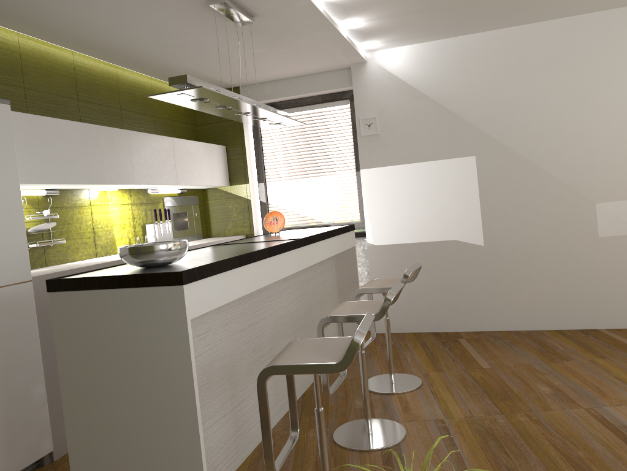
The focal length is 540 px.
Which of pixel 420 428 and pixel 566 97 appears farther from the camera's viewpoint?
pixel 566 97

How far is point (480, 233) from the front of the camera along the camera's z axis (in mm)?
5078

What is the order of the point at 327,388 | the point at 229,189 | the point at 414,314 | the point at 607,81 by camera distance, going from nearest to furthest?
the point at 327,388
the point at 607,81
the point at 414,314
the point at 229,189

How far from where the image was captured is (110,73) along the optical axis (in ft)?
15.2

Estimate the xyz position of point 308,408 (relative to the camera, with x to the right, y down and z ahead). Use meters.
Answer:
(-0.03, 1.15, 3.61)

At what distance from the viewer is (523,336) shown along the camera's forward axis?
15.8 feet

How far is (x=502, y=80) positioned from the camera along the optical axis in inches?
193

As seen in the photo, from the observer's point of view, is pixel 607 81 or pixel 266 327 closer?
pixel 266 327

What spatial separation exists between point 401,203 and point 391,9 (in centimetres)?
184

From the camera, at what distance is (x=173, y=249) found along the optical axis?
7.92ft

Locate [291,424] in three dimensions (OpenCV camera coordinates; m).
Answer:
(-0.10, 0.87, 2.52)

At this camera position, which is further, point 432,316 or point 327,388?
point 432,316

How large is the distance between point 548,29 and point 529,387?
311cm

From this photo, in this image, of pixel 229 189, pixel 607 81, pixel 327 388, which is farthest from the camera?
pixel 229 189

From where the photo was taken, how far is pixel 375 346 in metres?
4.96

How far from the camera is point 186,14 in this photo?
3.58 meters

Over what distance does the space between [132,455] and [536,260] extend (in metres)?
3.94

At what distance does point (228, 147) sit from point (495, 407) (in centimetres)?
383

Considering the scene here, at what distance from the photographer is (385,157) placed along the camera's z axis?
528cm

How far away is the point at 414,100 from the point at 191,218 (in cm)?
255

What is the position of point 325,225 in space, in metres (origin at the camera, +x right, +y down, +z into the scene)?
(0.13, -0.11, 5.80)

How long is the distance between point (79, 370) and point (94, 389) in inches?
4.1

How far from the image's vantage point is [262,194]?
5984 millimetres
